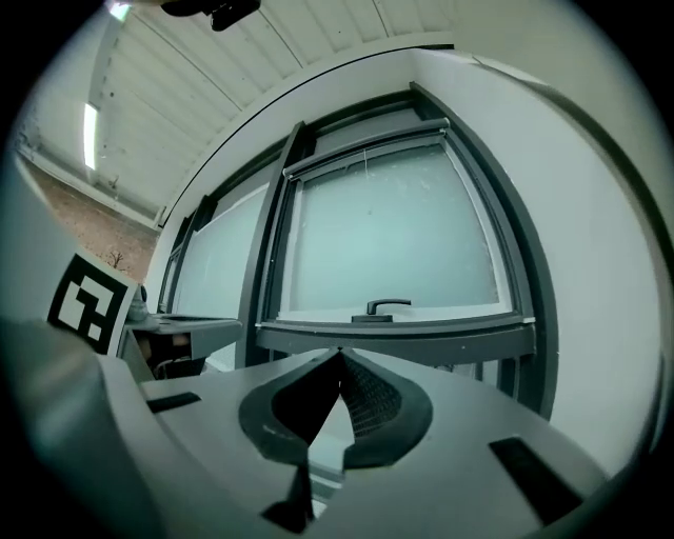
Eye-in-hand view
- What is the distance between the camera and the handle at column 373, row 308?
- About 440 mm
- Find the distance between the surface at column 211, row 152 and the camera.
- About 1206 mm
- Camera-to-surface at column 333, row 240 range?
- About 621 mm
